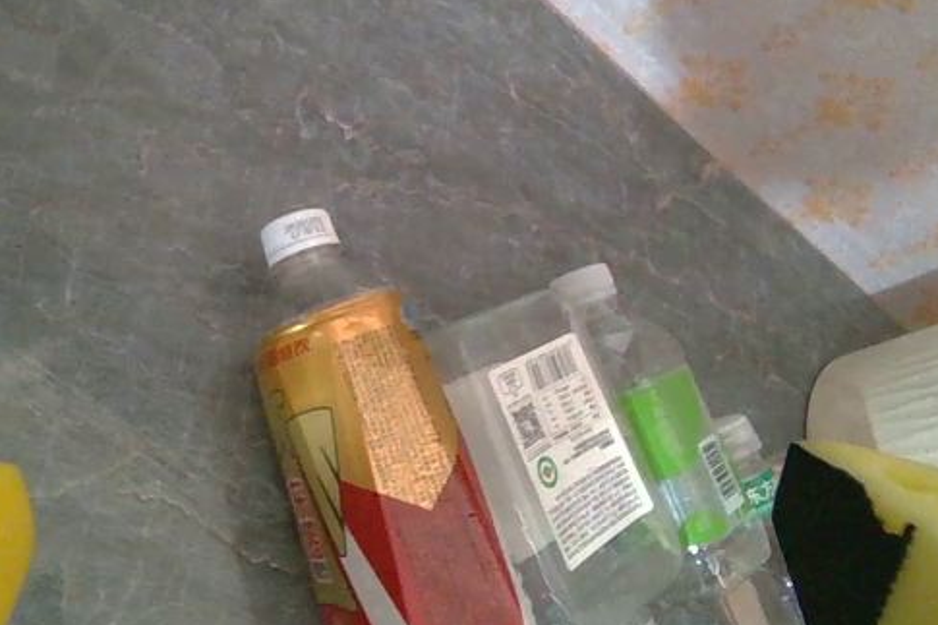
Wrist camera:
Am I, at my fingertips, closer than 75 millimetres to the bottle at (410, 573)? Answer in JSON.
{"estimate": false}
